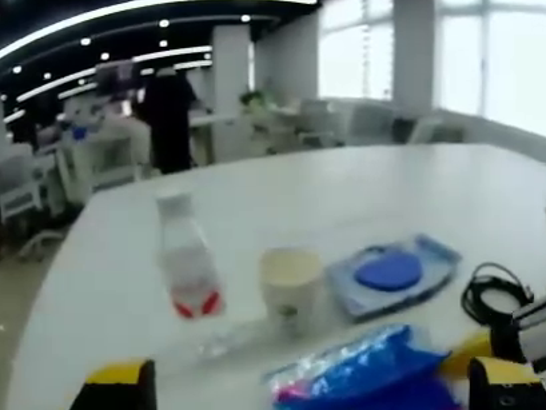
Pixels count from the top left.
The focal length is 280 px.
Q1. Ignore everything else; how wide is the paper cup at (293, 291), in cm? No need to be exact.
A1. 6

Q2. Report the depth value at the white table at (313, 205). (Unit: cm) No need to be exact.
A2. 62

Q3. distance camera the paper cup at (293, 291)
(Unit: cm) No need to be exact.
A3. 26

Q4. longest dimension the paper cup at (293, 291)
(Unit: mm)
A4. 88

